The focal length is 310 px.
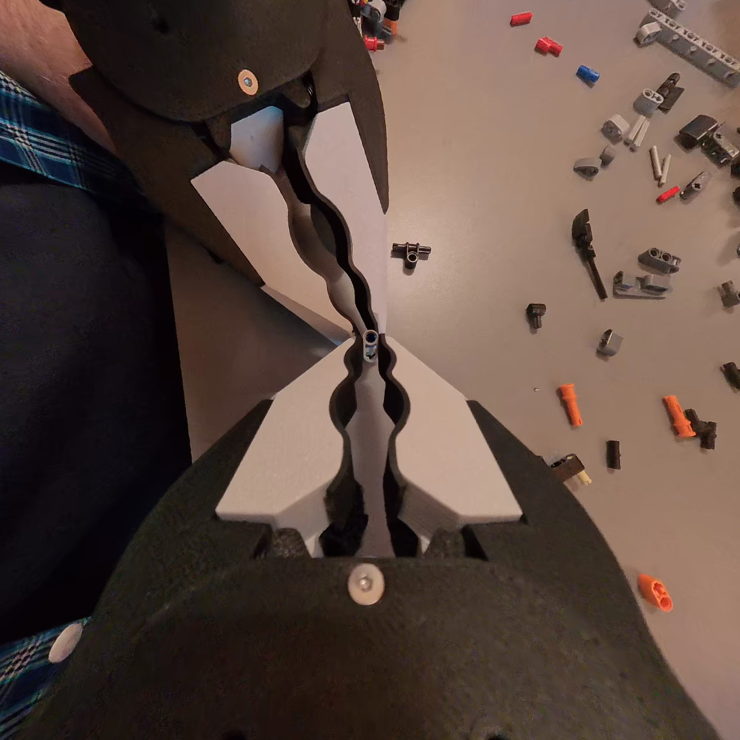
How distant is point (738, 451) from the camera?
0.18 metres

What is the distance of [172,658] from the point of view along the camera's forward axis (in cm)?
4.2

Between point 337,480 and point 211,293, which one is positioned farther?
point 211,293

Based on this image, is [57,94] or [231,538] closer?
[231,538]

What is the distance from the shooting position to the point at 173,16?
0.280 ft

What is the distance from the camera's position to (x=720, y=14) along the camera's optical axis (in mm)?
245

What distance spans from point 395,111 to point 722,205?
0.23m

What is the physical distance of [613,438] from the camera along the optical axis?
0.18 metres

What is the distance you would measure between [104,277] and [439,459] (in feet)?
0.60

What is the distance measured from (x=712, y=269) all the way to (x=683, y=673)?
238 mm

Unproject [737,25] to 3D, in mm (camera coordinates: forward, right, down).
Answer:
(243, 288, -270)

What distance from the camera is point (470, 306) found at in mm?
194

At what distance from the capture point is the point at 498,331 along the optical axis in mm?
192

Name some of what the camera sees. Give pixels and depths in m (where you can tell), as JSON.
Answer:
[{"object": "black cross connector", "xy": [411, 252], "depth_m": 0.190}, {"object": "long grey beam", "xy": [692, 48], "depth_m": 0.230}, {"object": "small grey two-hole connector", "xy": [370, 348]}]

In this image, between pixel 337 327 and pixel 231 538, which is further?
pixel 337 327

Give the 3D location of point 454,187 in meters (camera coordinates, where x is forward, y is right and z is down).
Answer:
(0.207, 0.056, -0.122)

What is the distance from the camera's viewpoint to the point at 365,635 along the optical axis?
44 mm

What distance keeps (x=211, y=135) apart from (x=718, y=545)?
1.028 feet
